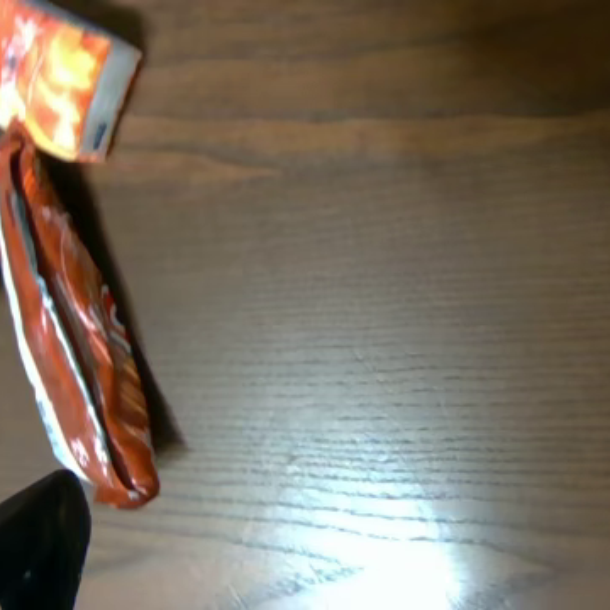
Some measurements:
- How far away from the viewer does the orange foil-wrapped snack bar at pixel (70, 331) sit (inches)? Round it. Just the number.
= 9
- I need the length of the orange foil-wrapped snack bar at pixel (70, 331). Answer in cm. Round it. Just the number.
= 17
